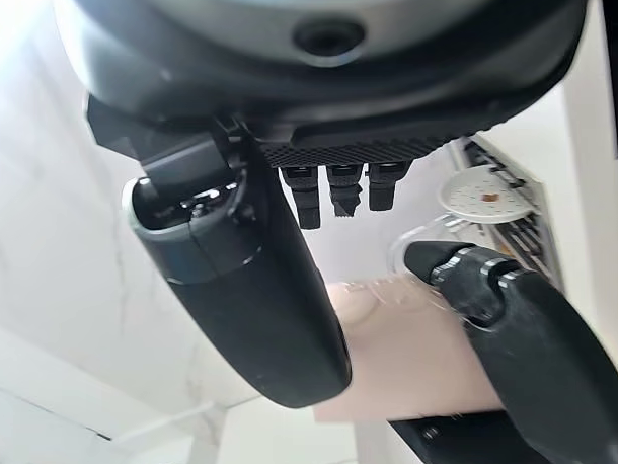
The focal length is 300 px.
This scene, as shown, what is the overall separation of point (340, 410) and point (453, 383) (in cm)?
4.8

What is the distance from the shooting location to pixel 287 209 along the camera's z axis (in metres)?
0.07

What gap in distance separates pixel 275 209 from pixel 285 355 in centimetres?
4.2

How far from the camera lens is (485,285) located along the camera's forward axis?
4.59 inches

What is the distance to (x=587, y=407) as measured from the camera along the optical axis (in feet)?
0.29

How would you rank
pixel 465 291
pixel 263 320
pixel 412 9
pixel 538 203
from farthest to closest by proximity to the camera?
pixel 538 203, pixel 465 291, pixel 263 320, pixel 412 9

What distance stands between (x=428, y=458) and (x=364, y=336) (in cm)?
6.8

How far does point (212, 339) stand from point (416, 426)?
0.11 metres

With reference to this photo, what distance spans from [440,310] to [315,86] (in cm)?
11.6

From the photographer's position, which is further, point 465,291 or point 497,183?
point 497,183

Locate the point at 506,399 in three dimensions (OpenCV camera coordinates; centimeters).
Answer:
(7.2, 6.1, 10.9)

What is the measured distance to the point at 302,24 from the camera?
4.3 cm

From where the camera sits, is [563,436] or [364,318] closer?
[563,436]

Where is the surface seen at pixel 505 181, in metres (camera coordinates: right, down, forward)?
(0.350, -0.089, 0.556)

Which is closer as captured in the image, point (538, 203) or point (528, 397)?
point (528, 397)

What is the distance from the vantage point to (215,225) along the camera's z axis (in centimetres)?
6.0

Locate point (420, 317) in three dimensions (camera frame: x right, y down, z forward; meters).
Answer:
(0.049, 0.038, 0.134)

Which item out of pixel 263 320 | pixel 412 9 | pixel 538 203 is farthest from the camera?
pixel 538 203

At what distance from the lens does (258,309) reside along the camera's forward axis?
0.07 metres

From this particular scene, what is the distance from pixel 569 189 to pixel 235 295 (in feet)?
1.38

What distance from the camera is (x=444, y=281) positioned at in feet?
0.43

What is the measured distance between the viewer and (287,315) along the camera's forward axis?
75mm

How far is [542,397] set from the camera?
0.10 m
